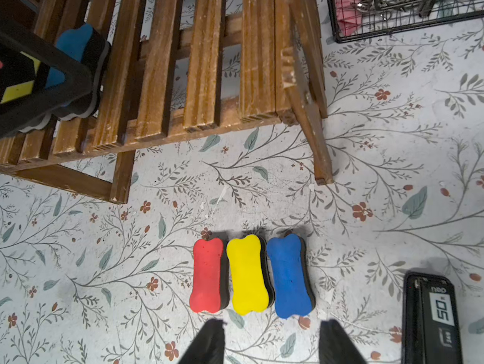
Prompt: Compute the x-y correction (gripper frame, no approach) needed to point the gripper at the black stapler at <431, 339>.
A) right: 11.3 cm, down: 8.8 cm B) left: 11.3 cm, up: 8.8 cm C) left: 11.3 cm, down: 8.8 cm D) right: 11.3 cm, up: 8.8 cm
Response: A)

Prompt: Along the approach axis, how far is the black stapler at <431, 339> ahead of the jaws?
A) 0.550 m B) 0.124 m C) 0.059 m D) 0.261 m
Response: C)

